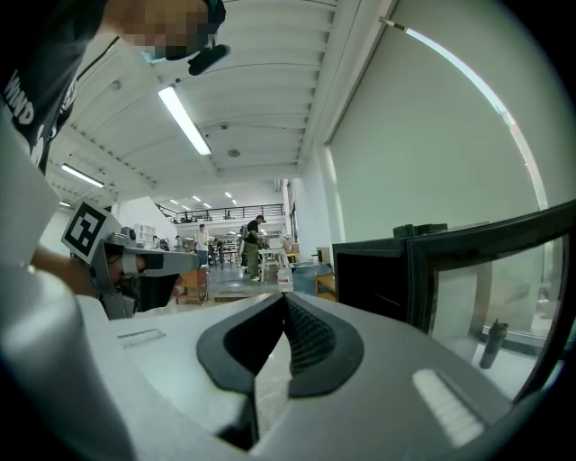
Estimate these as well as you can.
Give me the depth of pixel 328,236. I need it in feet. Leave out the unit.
5.8
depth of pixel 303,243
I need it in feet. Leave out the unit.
10.7
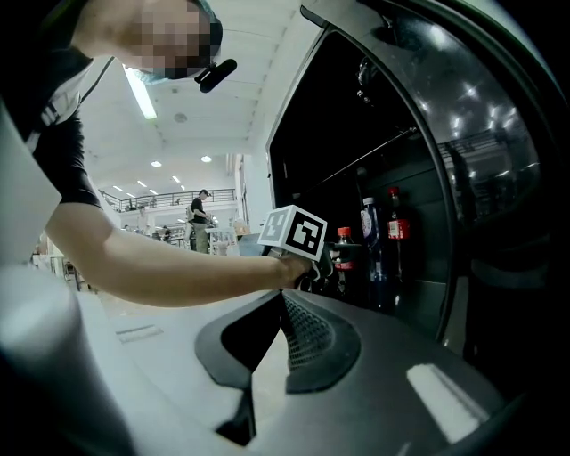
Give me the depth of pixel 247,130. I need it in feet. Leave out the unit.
7.6
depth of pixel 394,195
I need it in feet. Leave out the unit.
0.9
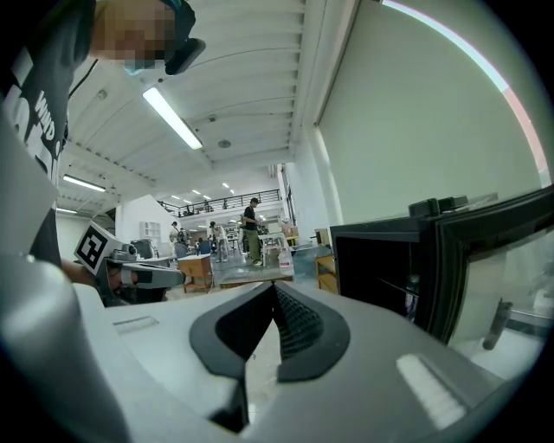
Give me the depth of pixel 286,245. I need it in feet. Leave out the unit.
9.0
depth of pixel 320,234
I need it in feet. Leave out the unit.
5.8
